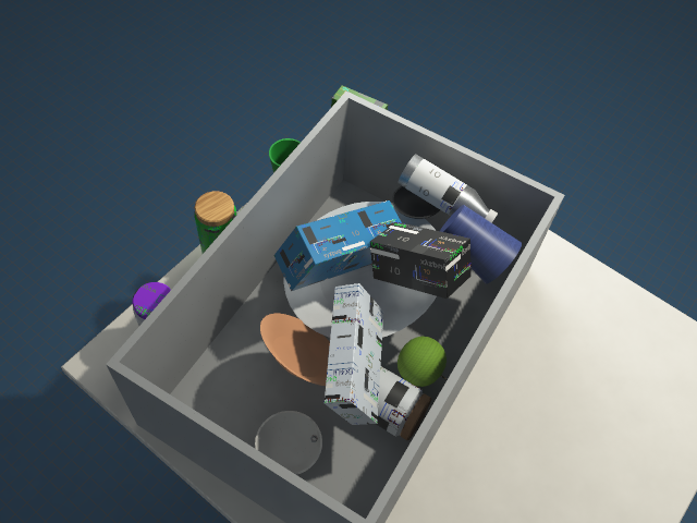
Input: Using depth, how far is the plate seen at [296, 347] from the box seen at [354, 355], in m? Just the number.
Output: 0.15
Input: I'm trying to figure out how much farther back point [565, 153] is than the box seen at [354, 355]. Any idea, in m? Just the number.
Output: 1.42
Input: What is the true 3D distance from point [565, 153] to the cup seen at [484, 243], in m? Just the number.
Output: 1.44
